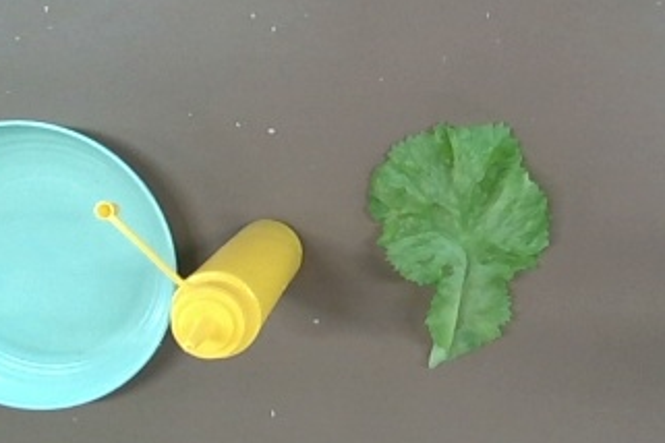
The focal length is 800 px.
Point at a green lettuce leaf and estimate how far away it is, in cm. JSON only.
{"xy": [463, 228], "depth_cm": 53.9}
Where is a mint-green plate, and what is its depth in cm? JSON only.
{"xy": [3, 266], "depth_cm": 55.0}
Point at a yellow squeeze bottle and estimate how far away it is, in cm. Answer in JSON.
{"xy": [241, 290], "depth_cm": 41.3}
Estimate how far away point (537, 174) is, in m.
0.55
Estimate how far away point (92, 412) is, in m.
0.57
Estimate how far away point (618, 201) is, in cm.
55.0
